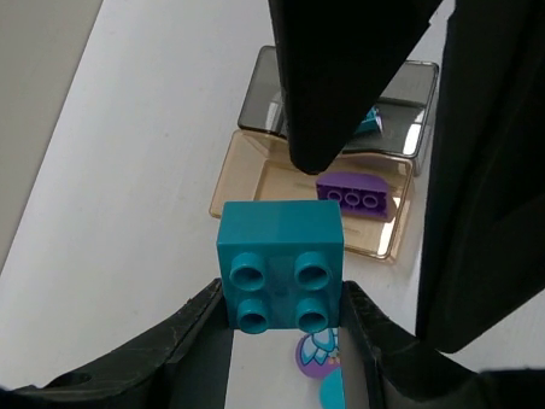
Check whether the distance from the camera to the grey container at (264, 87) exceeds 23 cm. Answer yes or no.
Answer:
yes
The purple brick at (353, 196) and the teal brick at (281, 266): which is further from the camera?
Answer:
the purple brick
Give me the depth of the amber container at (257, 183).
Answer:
47.0 cm
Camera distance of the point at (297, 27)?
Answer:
13.6 cm
